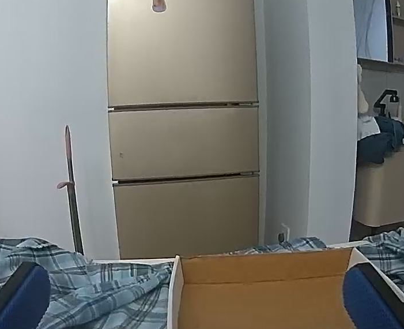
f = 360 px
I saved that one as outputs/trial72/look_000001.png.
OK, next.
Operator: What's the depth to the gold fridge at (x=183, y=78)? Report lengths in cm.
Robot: 116 cm.
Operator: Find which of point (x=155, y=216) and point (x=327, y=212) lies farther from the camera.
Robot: Point (x=327, y=212).
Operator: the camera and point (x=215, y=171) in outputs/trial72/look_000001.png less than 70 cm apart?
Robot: No.
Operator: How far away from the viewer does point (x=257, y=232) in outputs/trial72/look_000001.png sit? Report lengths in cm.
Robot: 130 cm.
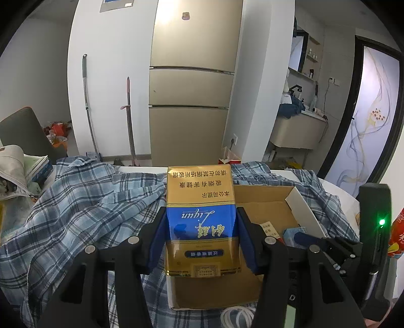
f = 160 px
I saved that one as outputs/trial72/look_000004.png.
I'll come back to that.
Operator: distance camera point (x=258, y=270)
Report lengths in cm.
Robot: 6 cm.
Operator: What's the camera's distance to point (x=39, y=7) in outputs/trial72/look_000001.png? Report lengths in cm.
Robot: 146 cm.
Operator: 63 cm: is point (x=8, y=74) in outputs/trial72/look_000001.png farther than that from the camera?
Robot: Yes.
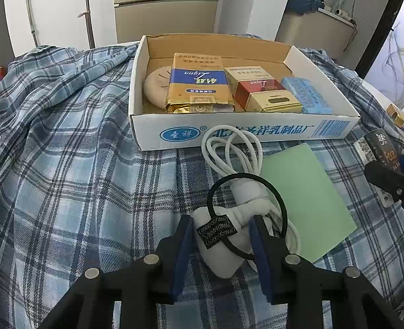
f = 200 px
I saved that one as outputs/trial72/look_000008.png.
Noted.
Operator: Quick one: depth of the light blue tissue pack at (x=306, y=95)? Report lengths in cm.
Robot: 21 cm.
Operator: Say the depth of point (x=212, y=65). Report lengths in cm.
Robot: 19 cm.
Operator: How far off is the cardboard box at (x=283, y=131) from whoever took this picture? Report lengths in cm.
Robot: 18 cm.
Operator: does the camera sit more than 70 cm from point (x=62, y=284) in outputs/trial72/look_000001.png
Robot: No.
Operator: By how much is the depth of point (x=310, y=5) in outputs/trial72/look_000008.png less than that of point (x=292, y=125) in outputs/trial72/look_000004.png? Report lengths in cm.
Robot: 34 cm.
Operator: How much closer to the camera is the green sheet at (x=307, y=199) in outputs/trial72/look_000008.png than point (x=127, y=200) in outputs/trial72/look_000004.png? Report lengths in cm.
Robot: 9 cm.
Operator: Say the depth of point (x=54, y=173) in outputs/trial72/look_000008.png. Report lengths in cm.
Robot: 15 cm.
